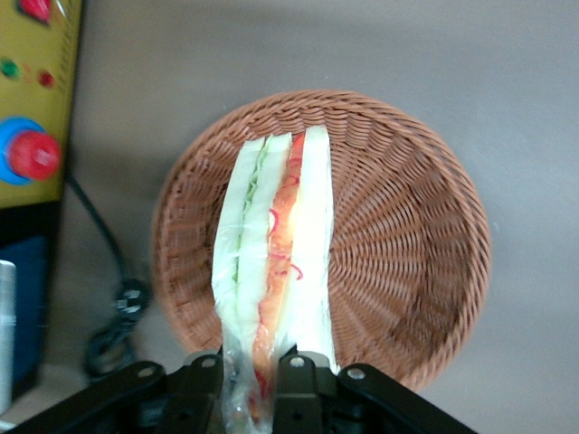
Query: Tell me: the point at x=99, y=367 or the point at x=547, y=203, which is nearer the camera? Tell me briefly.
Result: I'd say the point at x=547, y=203.
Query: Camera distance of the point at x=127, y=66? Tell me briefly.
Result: Depth: 0.345 metres.
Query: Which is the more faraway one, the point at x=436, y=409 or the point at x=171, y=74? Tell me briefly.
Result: the point at x=171, y=74
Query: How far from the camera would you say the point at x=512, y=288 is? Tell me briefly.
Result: The camera is 0.340 metres from the point at x=512, y=288.
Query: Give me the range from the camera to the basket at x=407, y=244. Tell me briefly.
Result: Roughly 0.328 metres from the viewpoint.
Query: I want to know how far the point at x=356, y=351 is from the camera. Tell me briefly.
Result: Estimated at 0.347 metres.
